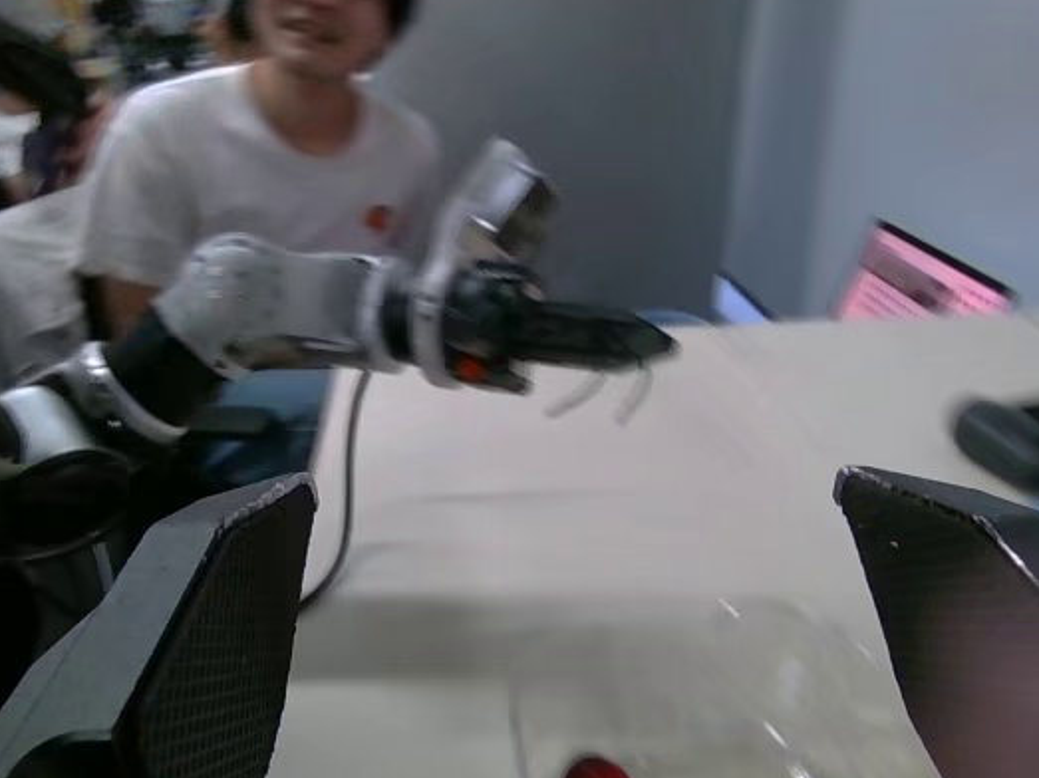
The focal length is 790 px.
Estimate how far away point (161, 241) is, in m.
0.881
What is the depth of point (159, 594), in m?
0.066
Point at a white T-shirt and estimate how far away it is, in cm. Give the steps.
Position in the image: (193, 165)
Opposite edges: (89, 189), (438, 148)
Apparent size = √((438 - 89)² + (189 - 148)²) = 351 px
Real size ≈ 40.0 cm
Distance = focal length × real size / apparent size = 790 × 40.0 / 351 = 90.0 cm
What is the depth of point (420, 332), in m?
0.386
